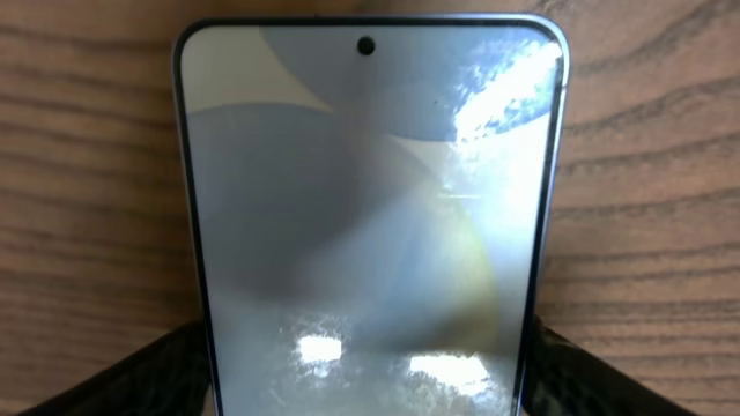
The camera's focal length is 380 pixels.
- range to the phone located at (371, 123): 2.8 inches
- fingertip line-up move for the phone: 0.0 inches right, then 2.2 inches up
